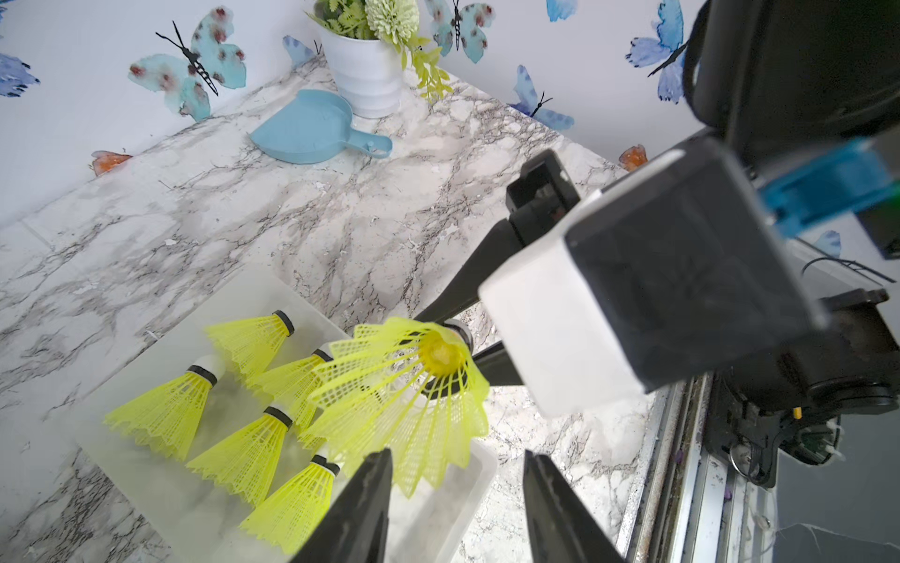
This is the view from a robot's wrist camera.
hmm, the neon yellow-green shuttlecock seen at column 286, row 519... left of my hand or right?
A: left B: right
A

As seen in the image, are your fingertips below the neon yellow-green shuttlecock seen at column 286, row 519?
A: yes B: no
B

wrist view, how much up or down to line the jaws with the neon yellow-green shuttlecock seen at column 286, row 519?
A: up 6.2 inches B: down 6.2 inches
B

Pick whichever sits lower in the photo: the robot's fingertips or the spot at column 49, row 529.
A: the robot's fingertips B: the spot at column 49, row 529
B

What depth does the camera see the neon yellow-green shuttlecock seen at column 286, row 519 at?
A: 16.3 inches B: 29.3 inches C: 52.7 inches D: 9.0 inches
D

